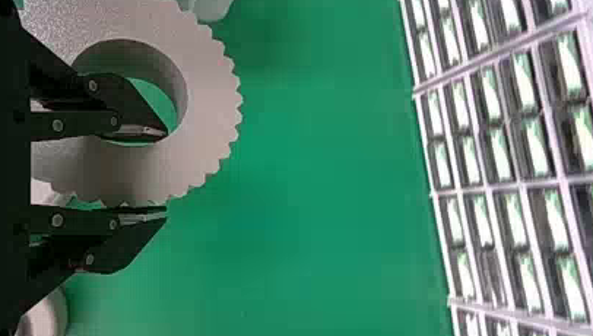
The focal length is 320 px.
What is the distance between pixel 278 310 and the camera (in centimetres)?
35.6

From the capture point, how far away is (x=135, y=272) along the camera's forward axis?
11.69 inches

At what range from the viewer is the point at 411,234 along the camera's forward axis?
0.469m

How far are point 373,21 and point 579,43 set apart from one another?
267 mm

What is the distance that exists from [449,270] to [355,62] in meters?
0.347

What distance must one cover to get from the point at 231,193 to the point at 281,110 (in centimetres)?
12.3

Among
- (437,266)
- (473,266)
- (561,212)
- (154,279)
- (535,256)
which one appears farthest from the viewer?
(437,266)

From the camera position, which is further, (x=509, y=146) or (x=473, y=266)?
(x=473, y=266)

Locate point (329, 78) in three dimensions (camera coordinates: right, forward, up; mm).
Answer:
(46, 444, 126)

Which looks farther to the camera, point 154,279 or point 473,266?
point 473,266

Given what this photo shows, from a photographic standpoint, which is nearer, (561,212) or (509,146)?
(561,212)

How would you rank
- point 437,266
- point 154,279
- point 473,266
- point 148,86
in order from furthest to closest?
point 437,266
point 473,266
point 148,86
point 154,279

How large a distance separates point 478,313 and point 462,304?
0.025 m

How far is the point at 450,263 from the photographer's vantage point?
1.557 ft

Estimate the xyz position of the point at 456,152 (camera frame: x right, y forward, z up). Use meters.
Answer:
(0.231, 0.456, 0.022)

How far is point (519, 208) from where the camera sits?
38.6 cm

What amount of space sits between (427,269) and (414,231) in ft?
0.202

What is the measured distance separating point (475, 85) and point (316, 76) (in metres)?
0.215

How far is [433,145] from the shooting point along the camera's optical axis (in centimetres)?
48.6

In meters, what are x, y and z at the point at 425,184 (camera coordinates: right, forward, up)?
(0.205, 0.500, -0.027)

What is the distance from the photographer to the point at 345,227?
41.6cm

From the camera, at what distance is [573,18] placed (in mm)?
336

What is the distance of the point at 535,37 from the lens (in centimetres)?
36.5
